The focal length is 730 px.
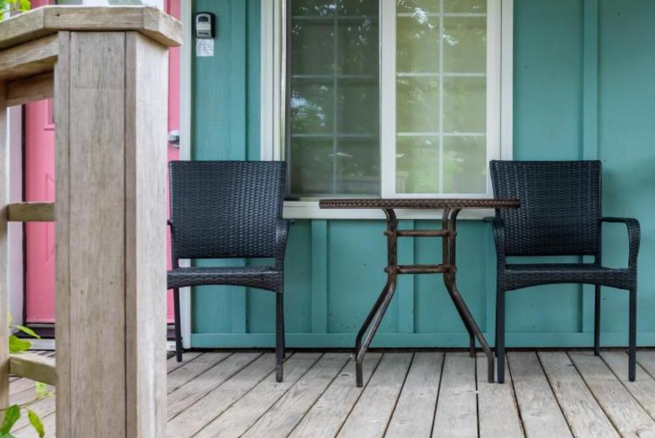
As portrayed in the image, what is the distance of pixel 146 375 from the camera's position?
4.03ft

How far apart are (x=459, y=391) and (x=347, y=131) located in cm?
125

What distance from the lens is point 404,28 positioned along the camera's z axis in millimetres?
3086

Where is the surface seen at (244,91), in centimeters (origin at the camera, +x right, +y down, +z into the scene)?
(-34, -55, 319)

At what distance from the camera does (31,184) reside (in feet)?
11.1

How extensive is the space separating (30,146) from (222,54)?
0.92 m

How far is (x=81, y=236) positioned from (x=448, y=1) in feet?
7.43

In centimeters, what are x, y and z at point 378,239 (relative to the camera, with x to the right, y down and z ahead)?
(22, 8, 311)

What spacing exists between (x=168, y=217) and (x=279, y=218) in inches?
19.9

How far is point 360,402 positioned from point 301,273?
0.89 meters

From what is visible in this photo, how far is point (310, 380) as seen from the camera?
270cm

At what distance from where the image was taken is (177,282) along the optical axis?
2.75 m

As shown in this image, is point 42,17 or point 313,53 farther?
point 313,53

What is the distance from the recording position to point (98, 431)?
1.21 meters

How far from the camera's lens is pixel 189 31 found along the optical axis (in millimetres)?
3168

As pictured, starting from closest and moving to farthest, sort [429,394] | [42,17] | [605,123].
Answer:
[42,17]
[429,394]
[605,123]

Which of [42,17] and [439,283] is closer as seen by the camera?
[42,17]

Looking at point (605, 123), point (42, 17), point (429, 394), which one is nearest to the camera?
point (42, 17)

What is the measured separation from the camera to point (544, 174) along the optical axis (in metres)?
2.84

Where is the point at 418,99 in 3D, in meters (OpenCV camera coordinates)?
(0.40, -0.52, 3.10)

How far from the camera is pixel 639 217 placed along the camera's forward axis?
2.94 meters

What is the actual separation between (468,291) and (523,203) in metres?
0.48

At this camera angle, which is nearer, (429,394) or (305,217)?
(429,394)
